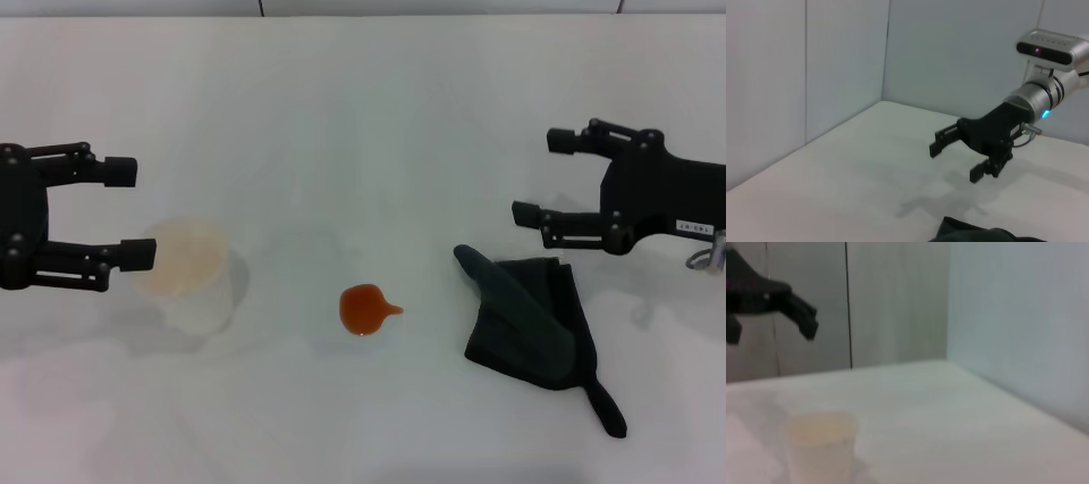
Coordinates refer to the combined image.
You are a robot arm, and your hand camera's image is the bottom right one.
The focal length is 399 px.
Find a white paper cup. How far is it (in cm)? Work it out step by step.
Position in the image: (820, 454)
Edge pixels: (787, 458), (853, 458)
Span in the image = 853 - 787 = 66 px
Actual span: about 6.3 cm
Depth = focal length * actual span / span in the image = 399 * 6.3 / 66 = 38.1 cm
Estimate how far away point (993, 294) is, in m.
0.76
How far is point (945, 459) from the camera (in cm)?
51.0
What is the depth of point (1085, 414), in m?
0.60
